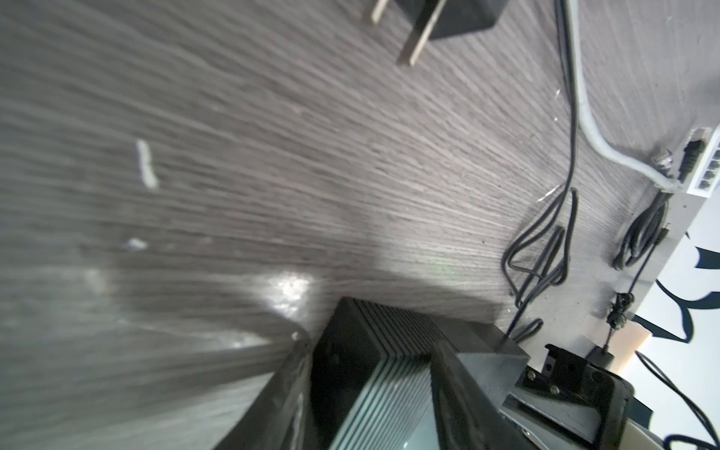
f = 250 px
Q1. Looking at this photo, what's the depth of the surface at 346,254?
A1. 9.1 centimetres

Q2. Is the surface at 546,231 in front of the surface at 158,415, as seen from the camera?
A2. no

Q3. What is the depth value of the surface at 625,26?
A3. 13.3 centimetres

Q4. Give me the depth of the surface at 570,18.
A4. 10.2 centimetres

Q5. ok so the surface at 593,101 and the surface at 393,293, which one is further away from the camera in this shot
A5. the surface at 593,101

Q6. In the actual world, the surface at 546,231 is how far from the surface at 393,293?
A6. 12.6 centimetres

